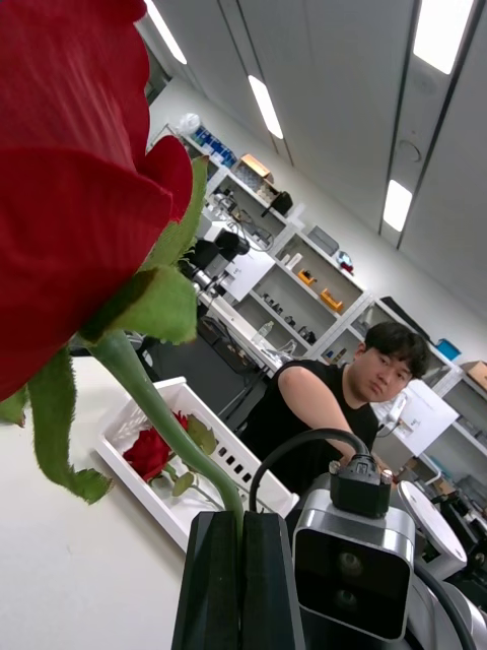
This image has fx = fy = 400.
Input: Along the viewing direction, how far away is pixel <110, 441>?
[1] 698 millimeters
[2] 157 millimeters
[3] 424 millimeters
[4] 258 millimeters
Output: 1
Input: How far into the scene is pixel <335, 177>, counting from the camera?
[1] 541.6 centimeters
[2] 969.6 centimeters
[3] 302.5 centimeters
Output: 1
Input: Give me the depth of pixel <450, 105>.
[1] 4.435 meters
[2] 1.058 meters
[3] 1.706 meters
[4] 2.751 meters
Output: 4
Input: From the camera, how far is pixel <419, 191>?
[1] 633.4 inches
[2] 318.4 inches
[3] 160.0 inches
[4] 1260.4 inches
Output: 3
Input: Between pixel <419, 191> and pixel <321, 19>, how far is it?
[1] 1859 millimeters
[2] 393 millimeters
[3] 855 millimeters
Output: 1
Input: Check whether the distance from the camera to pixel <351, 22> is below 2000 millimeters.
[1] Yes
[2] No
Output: 2
